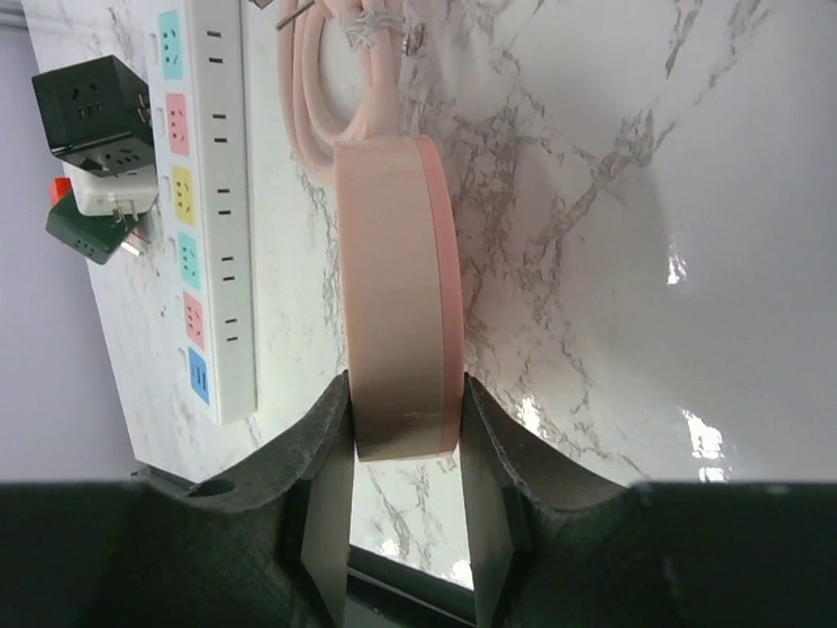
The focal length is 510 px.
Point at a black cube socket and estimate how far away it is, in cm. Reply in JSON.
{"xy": [94, 101], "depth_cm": 34.9}
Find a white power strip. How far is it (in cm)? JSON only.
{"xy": [196, 59], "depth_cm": 27.4}
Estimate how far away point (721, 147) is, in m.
0.12
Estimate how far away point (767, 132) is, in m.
0.12
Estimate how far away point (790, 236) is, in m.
0.12
